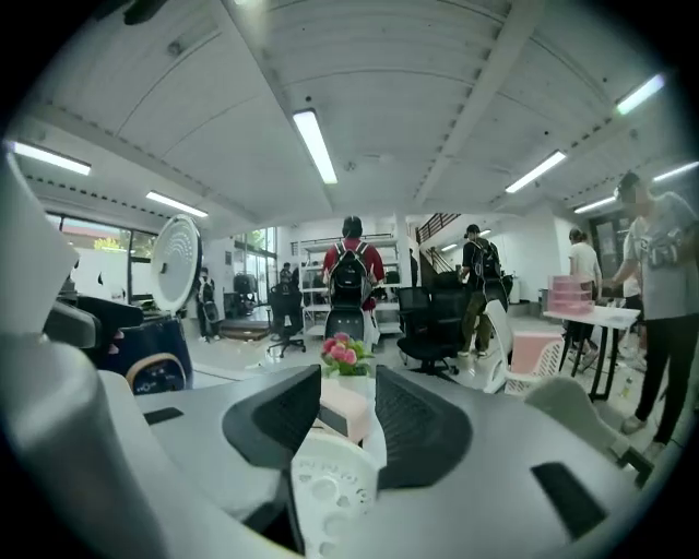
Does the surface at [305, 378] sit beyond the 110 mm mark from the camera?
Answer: No.
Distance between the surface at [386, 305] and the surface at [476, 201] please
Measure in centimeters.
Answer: 325.6
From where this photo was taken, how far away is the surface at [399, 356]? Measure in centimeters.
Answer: 213.2
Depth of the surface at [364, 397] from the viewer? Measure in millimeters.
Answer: 246
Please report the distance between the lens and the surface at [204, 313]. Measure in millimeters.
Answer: 2663
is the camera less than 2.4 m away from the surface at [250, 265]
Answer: No.
